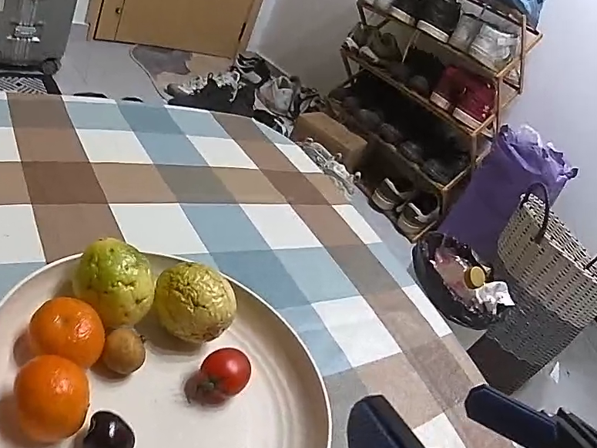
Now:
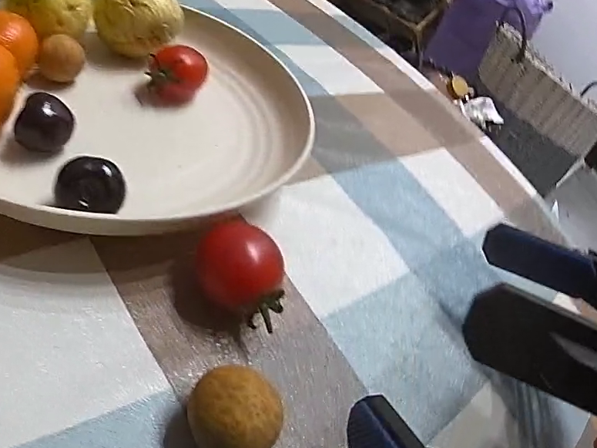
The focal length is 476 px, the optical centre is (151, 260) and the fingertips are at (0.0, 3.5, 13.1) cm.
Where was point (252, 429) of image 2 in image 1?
out of view
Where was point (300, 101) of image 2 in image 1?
[323, 411]
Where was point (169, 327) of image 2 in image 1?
out of view
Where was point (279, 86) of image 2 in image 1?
[307, 384]
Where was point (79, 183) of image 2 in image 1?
out of view
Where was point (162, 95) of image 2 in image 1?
[208, 397]
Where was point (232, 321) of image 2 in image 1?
out of view
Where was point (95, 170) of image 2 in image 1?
out of view
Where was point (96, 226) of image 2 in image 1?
out of view
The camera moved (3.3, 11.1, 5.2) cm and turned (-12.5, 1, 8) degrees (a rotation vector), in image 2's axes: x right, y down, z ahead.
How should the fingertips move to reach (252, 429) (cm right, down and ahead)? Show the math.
Same point in image 1: out of view, so can't triangulate
Depth by eye ≈ 13.6 cm
Right of the camera ≈ 3.1 cm
Down from the camera ≈ 5.2 cm
Offset = (right, down, depth) − fingertips = (3.1, 5.2, 13.6) − (0.0, 3.5, 13.1) = (3.1, 1.7, 0.5) cm
If I closed now, would that point be between the fingertips? maybe
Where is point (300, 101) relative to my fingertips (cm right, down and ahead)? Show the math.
Same point in image 1: (323, 411)
Lens distortion: too large to triangulate
Depth by eye ≈ 25.4 cm
Right of the camera ≈ 8.6 cm
Down from the camera ≈ -9.2 cm
Offset = (right, down, depth) − fingertips = (8.6, -9.2, 25.4) − (0.0, 3.5, 13.1) = (8.6, -12.7, 12.3) cm
If I closed now, would that point be between the fingertips? no
